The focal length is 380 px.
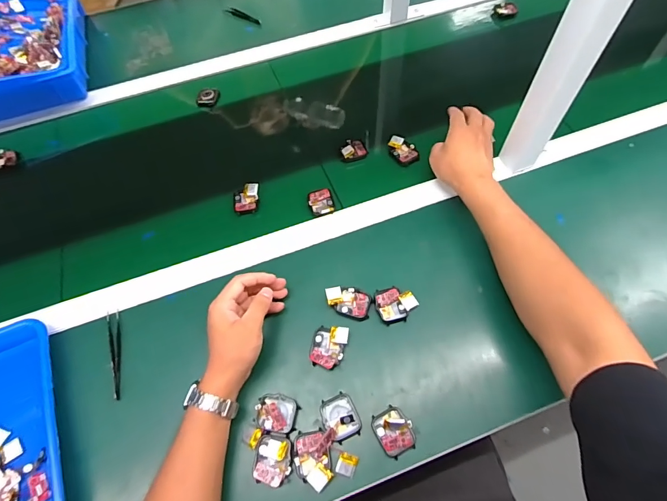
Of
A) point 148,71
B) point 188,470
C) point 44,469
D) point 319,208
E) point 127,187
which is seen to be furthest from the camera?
point 127,187

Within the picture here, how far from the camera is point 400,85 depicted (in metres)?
0.89

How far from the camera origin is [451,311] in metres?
0.48

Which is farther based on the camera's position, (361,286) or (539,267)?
(361,286)

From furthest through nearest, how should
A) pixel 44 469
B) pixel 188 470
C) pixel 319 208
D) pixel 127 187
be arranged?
pixel 127 187 → pixel 319 208 → pixel 44 469 → pixel 188 470

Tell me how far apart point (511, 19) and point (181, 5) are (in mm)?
731

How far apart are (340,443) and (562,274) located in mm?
299

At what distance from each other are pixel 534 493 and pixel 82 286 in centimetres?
87.6

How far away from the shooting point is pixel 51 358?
45.3 centimetres

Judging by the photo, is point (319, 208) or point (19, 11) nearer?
point (319, 208)

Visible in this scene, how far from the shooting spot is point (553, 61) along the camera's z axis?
0.45m

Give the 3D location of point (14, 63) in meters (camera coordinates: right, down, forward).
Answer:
(-0.548, -0.321, 0.659)

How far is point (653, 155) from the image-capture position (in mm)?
592

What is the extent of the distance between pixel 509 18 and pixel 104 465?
97.7 cm

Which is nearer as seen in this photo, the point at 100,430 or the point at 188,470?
the point at 188,470

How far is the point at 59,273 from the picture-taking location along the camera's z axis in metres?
0.54

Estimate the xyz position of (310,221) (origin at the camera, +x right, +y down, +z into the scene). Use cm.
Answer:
(-3.3, -4.1, 55.7)

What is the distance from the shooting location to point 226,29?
951mm

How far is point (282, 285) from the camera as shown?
481 millimetres

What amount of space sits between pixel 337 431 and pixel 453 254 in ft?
0.85

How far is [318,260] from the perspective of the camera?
1.697 feet

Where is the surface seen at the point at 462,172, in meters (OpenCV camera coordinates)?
(0.171, -0.104, 0.509)

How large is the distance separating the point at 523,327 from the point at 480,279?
0.247 feet
